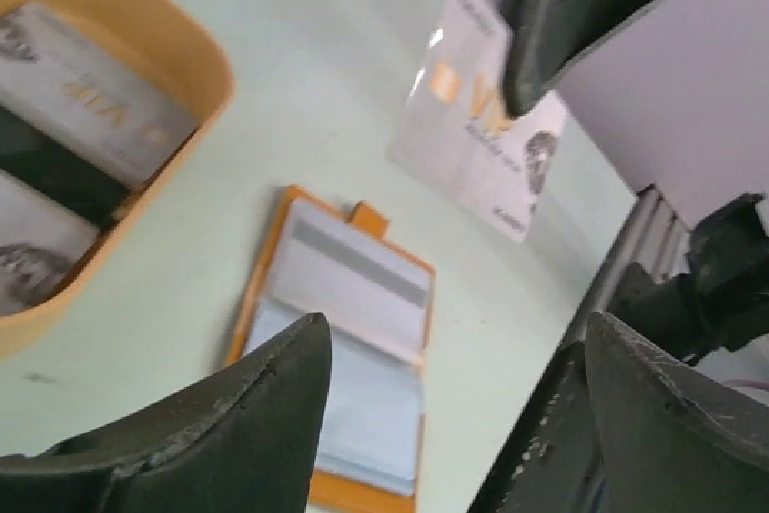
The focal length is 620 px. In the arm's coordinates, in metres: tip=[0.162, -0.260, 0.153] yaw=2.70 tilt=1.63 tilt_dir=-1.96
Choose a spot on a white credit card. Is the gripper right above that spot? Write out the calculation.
White credit card: at (25, 57)
Going straight down, the gripper lands at: (201, 505)
Gap right in the image ≈ -0.132 m
Gap up in the image ≈ 0.147 m
Image right, in the arm's axes = (cos(yaw), sin(yaw)) = (cos(2.70), sin(2.70)) = (-0.904, 0.427)
Image up, in the arm's axes = (-sin(yaw), cos(yaw)) = (-0.427, -0.904)
Move = gap right × image right + gap up × image up = -0.132 × (-0.904, 0.427) + 0.147 × (-0.427, -0.904) = (0.057, -0.189) m
New position = tip + move = (0.162, -0.260) + (0.057, -0.189) = (0.219, -0.449) m
Distance to move = √(0.057² + (-0.189)²) = 0.197 m
Lined up (within 0.02 m)? 0.197 ≥ 0.02, so no
